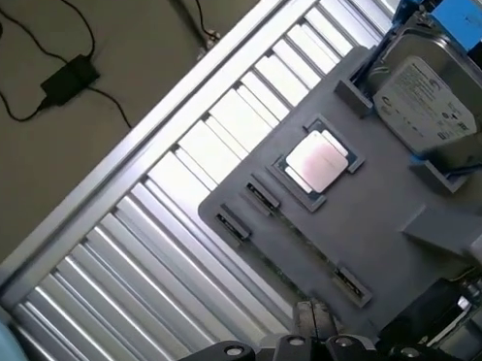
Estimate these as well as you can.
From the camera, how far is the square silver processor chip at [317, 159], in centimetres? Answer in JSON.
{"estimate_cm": 32}
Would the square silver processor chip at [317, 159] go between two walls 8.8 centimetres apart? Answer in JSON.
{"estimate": true}
